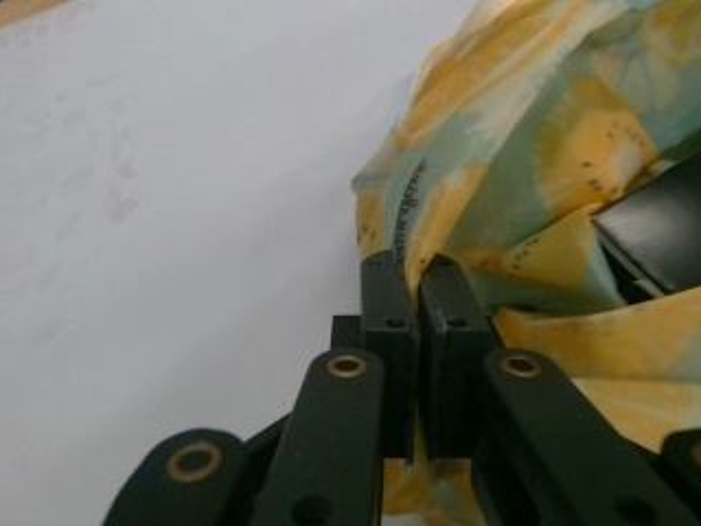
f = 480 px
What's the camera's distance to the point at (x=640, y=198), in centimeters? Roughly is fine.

About 10 cm from the camera.

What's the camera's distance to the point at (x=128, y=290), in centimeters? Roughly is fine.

About 17 cm from the camera.

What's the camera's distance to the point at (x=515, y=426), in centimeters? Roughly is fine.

About 6 cm from the camera.

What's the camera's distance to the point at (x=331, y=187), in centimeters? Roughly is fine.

About 19 cm from the camera.

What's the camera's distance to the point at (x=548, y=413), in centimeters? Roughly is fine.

About 6 cm from the camera.

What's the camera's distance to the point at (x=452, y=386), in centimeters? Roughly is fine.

About 8 cm from the camera.

